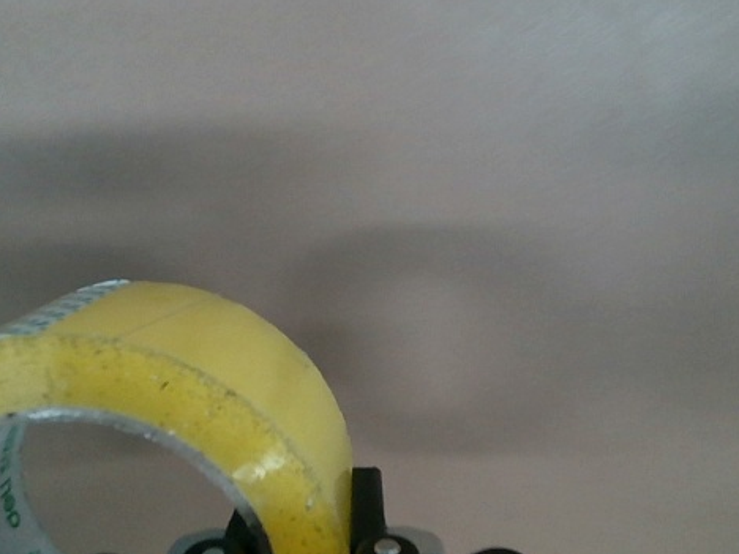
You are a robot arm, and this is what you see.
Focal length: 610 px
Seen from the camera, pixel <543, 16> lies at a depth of 0.25 metres.
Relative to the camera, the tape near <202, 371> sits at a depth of 0.11 metres.
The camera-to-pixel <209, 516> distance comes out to 0.31 metres.
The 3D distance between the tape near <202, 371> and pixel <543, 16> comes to 0.21 metres.
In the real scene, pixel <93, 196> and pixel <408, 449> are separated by 0.19 metres, point to point.
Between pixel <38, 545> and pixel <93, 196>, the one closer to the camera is pixel <38, 545>.
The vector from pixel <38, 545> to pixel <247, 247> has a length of 0.15 metres.
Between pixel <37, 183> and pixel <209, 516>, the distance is 0.18 metres.
